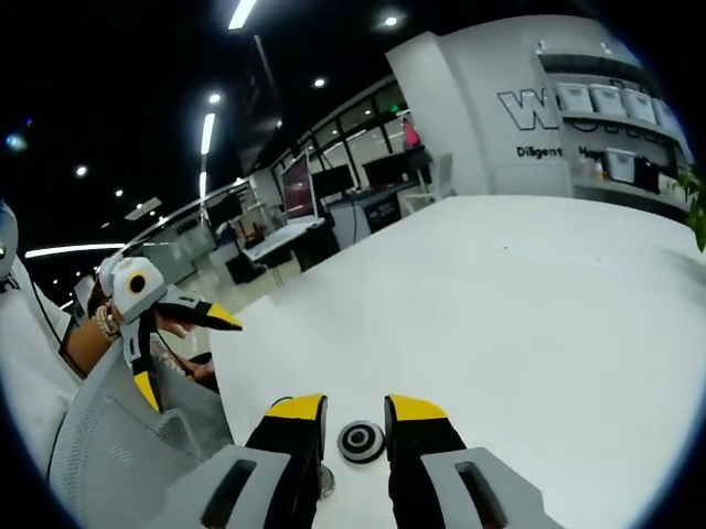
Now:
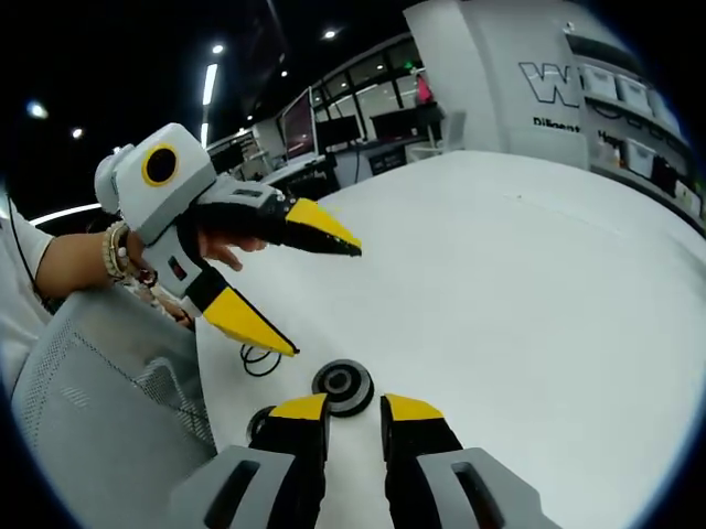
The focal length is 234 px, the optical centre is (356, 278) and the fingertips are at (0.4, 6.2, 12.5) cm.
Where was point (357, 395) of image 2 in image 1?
[373, 447]
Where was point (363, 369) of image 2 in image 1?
[377, 428]
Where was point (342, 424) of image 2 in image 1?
[359, 469]
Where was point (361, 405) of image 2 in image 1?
[376, 454]
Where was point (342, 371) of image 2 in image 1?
[361, 430]
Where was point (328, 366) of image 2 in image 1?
[350, 426]
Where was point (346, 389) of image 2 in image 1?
[364, 443]
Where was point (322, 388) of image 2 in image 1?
[346, 444]
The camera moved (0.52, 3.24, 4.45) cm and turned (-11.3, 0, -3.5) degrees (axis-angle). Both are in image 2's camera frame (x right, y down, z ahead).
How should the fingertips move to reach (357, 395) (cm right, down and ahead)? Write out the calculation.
In image 1: (373, 447)
Lens distortion: too large to triangulate
Depth by eye ≈ 13.9 cm
Right of the camera ≈ 0.1 cm
Down from the camera ≈ 7.6 cm
Offset = (right, down, depth) - fingertips = (0.1, 7.6, 13.9) - (0.4, 6.2, 12.5) = (-0.3, 1.4, 1.4) cm
If I closed now, would that point be between the fingertips? maybe
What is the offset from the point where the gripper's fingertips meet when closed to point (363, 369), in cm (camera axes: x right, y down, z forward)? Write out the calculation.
In image 1: (377, 428)
Lens distortion: too large to triangulate
Depth by eye ≈ 15.4 cm
Right of the camera ≈ 0.5 cm
Down from the camera ≈ 6.4 cm
Offset = (right, down, depth) - fingertips = (0.5, 6.4, 15.4) - (0.4, 6.2, 12.5) = (0.1, 0.2, 2.9) cm
If I closed now, would that point be between the fingertips? no
